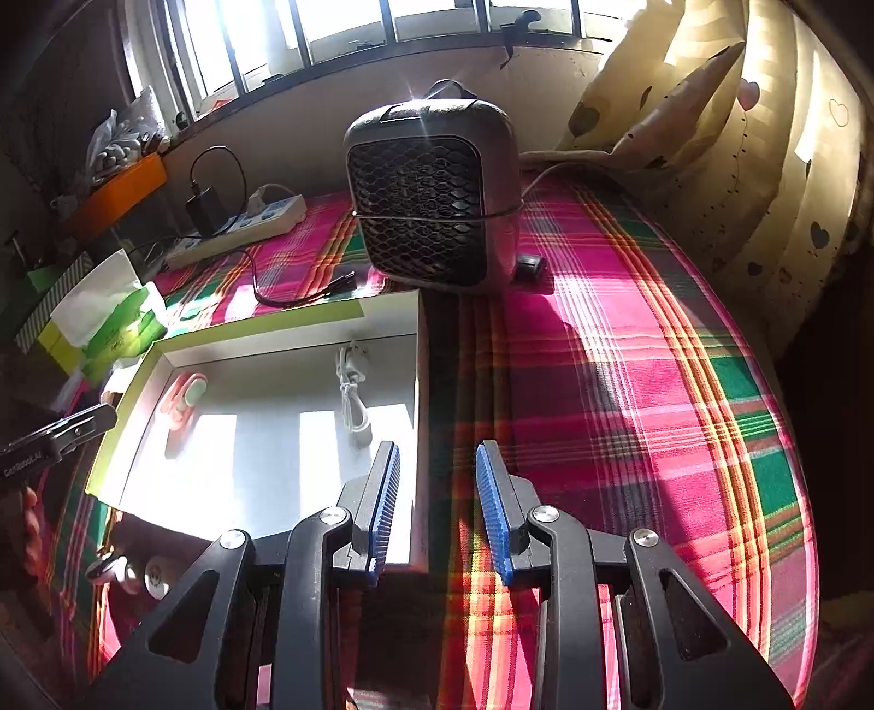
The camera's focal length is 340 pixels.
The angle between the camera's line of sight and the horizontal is 48°.
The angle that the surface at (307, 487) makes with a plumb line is 89°.
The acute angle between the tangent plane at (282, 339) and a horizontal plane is 87°.
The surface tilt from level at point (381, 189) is 83°.
